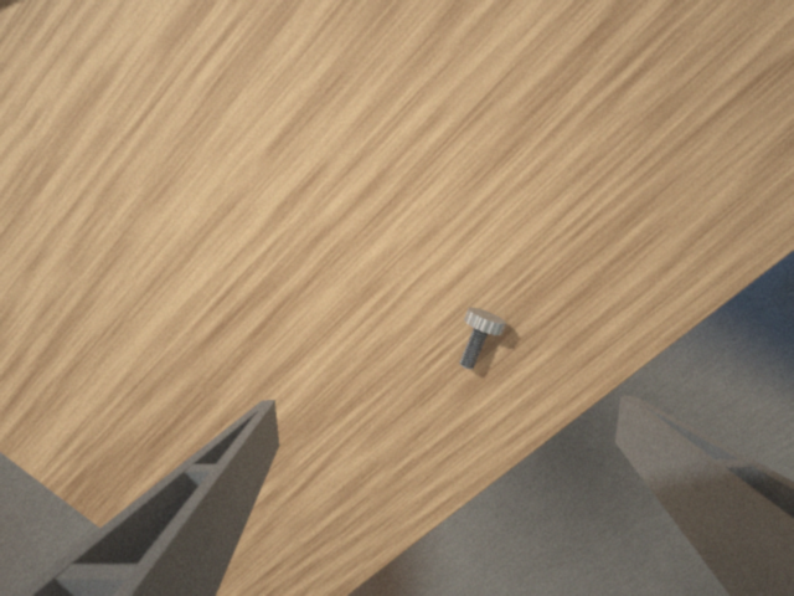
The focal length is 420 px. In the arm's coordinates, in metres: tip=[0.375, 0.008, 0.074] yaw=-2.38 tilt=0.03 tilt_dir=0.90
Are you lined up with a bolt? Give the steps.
Bolt: at (480, 330)
Where the gripper would land: (429, 293)
Gap right in the picture ≈ 0.024 m
Gap up in the picture ≈ -0.015 m
Picture right, in the arm's axes = (cos(yaw), sin(yaw)) = (cos(-2.38), sin(-2.38)) = (-0.724, -0.690)
Picture up, in the arm's axes = (-sin(yaw), cos(yaw)) = (0.690, -0.724)
Move = gap right * picture right + gap up * picture up = 0.024 * (-0.724, -0.690) + (-0.015) * (0.690, -0.724) = (-0.028, -0.006) m
Target = tip + move = (0.375, 0.008) + (-0.028, -0.006) = (0.347, 0.002) m
Length of the move = sqrt((-0.028)^2 + (-0.006)^2) = 0.029 m
Lined up (within 0.02 m)? 0.029 >= 0.02, so no
